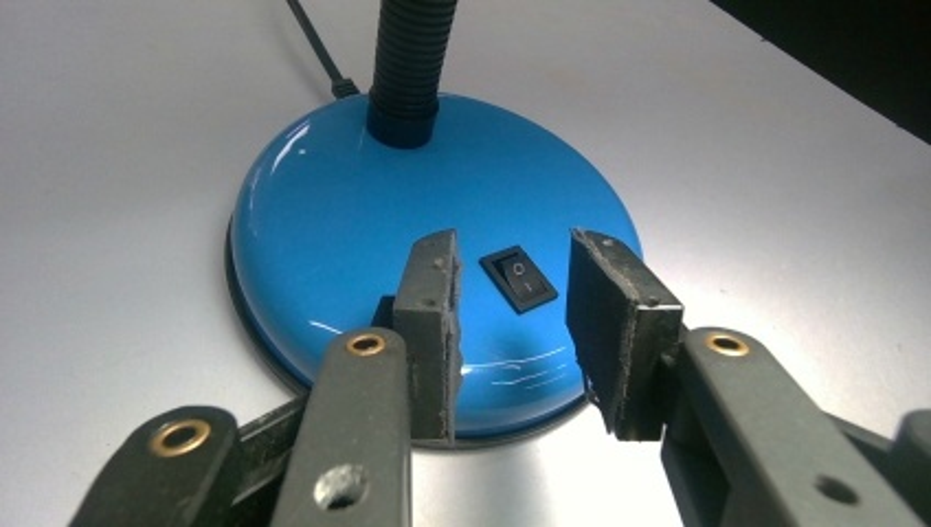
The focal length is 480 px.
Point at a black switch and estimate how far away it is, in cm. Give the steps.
Location: (519, 279)
Opposite edges: (498, 251), (538, 303)
Span in the image = sqrt((538 - 498)**2 + (303 - 251)**2) = 66 px
Actual span ~ 2.0 cm
Distance = focal length * actual span / span in the image = 480 * 2.0 / 66 = 14.5 cm
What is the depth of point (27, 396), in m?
0.12
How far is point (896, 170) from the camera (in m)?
0.30
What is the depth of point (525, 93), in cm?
25.9
